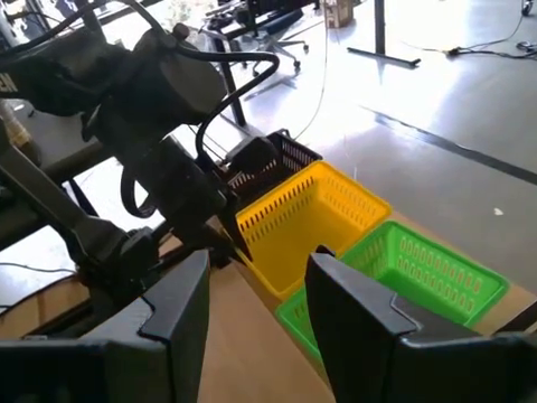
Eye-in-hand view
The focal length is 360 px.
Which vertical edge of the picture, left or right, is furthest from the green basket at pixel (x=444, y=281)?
Left
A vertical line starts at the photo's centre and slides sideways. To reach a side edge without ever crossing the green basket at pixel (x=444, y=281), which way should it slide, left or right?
Left
